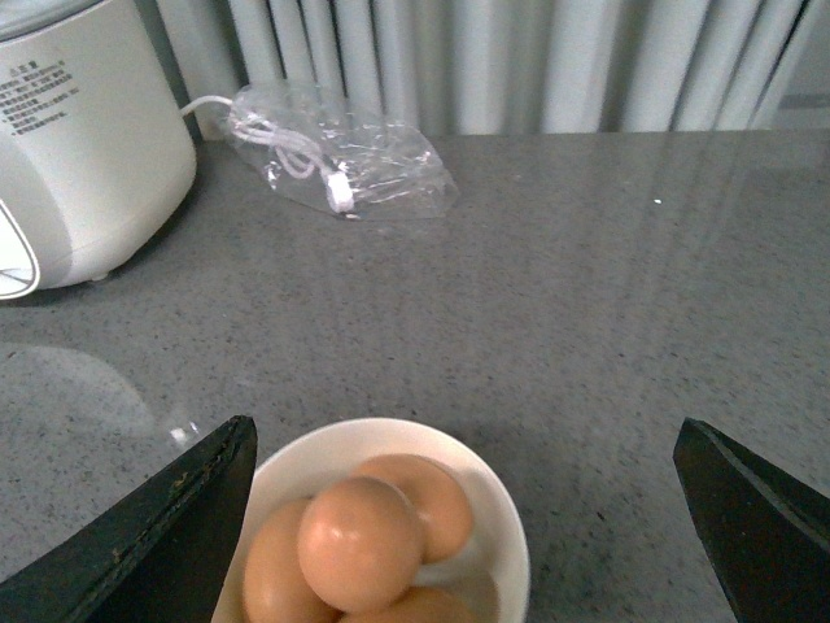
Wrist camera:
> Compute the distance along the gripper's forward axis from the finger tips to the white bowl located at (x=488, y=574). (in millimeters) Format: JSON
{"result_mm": 50}
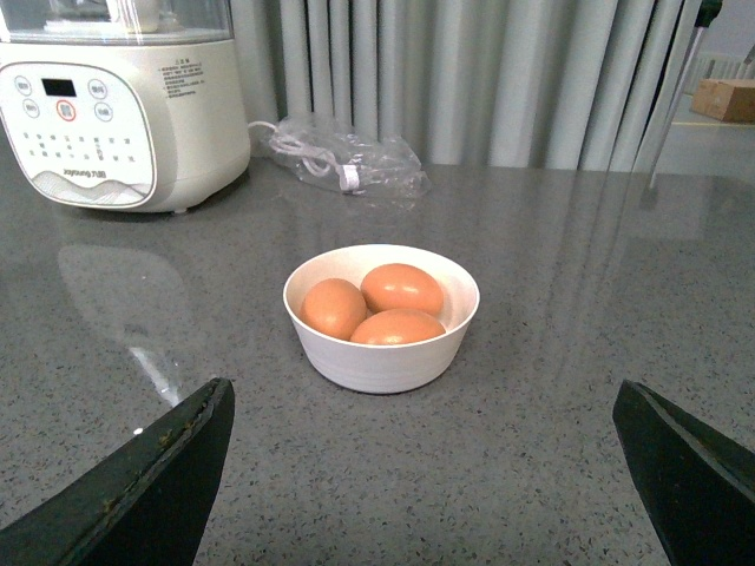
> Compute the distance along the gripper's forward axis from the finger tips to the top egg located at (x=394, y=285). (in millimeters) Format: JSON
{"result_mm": 192}
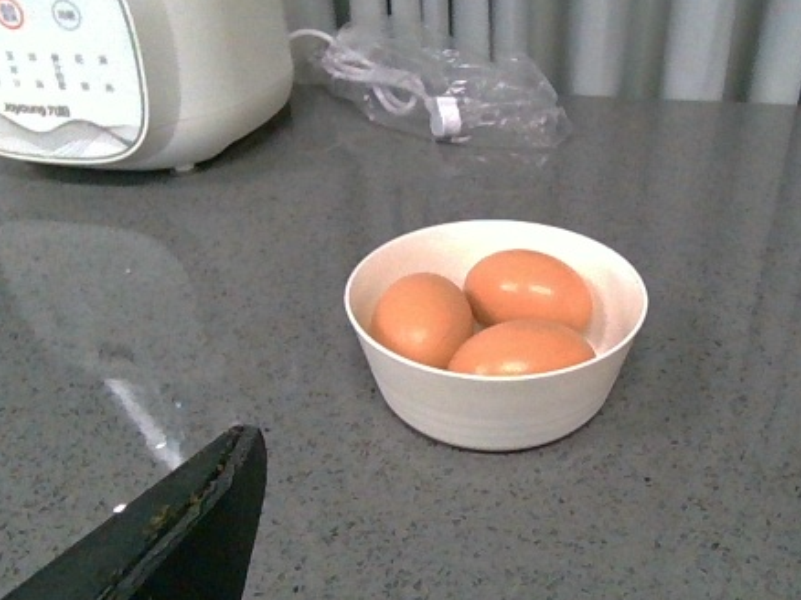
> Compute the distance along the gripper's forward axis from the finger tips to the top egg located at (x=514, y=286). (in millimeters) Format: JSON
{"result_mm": 191}
